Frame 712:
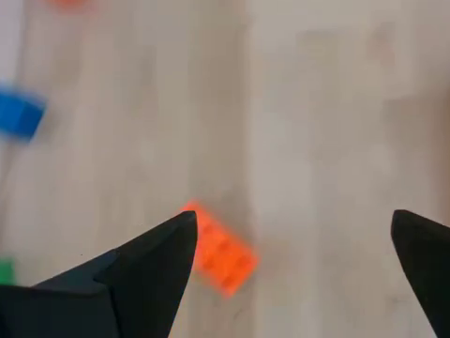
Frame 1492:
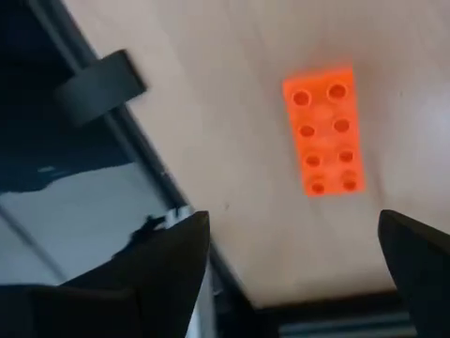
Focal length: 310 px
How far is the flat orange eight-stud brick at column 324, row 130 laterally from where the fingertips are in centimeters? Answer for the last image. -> 1.9 right
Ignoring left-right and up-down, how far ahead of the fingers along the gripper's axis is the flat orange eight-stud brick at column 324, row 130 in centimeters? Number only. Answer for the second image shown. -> 5.0
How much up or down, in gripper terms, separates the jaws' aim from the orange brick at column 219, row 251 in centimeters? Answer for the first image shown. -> 6.2 down
